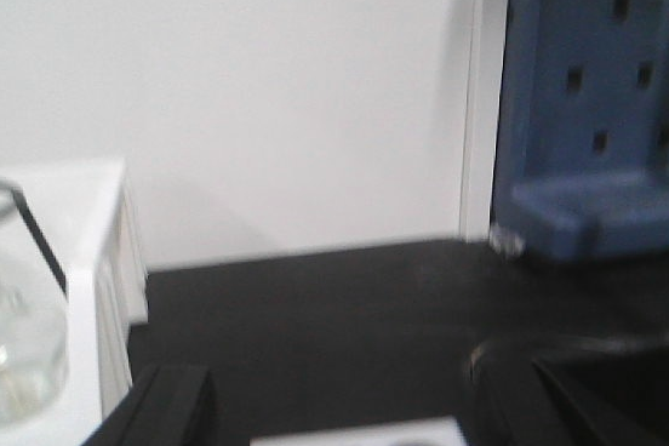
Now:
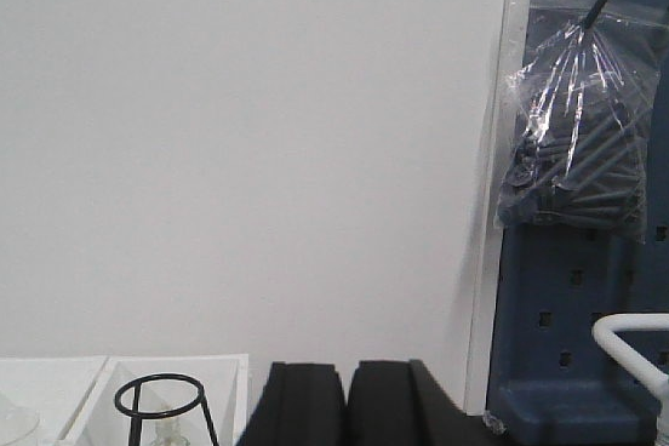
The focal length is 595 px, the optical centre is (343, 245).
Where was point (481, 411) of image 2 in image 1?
[485, 232]
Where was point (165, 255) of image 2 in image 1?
out of view
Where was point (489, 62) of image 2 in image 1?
out of view
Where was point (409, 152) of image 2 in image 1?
out of view
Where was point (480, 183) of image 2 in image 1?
out of view
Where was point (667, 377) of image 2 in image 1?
out of view
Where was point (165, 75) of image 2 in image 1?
out of view
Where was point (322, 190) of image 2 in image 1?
out of view
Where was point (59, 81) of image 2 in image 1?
out of view
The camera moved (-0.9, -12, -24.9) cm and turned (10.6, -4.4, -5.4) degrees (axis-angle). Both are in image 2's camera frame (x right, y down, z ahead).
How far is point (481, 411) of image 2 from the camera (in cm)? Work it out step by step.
Match in image 1: (485, 232)
Lens distortion: small
With the camera's turn undone = (485, 232) rotated by (-10.6, 4.4, 5.4) degrees = (532, 360)
Parallax in x = 532 - 481 = 51 px
Pixels from centre = 532 - 343 = 189 px
Depth = (focal length × move right - pixels from centre × move ahead) / parallax = (595 × (-0.9) - 189 × (-24.9)) / 51 = (-535.5 - (-4706.1)) / 51 = 4170.6 / 51 = 81.8 cm
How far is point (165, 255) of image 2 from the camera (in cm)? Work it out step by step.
Match in image 1: out of view, so can't triangulate
Depth ≈ 72.8 cm
